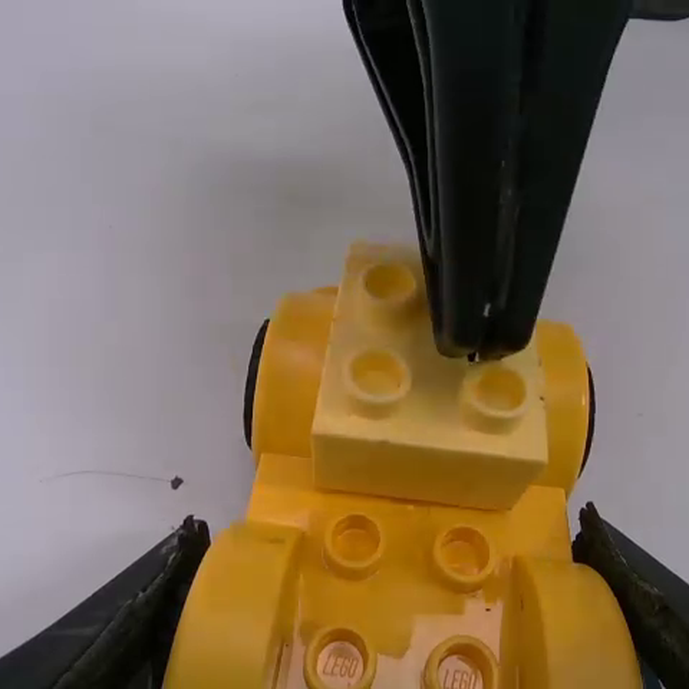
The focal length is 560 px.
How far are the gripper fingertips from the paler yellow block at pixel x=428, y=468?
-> 0.9 inches
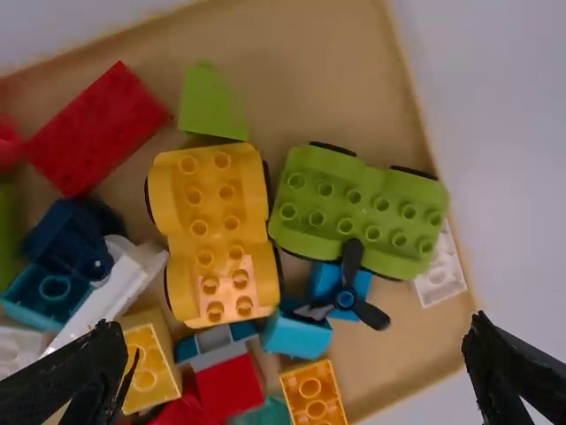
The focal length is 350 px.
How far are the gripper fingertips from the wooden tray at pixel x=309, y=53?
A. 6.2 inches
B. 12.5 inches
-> A
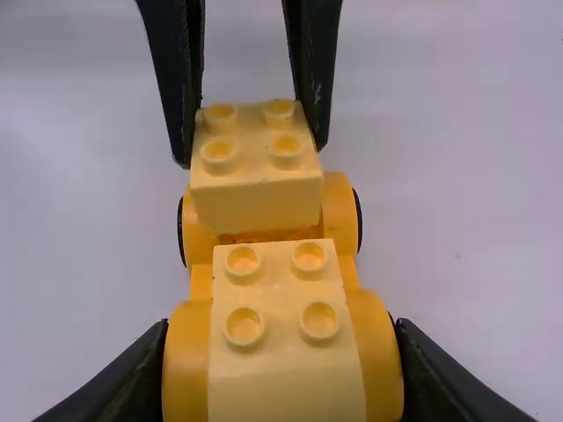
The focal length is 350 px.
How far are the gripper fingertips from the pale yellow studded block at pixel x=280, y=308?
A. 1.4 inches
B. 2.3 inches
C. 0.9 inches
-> C
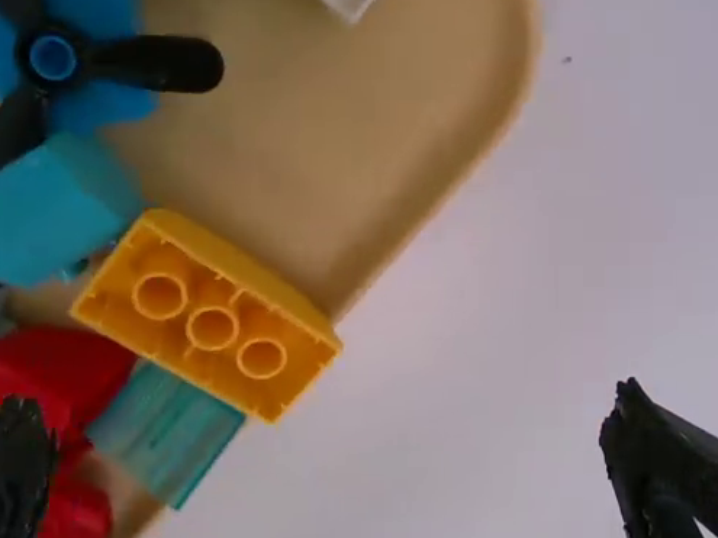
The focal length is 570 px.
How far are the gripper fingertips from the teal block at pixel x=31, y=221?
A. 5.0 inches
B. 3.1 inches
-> B
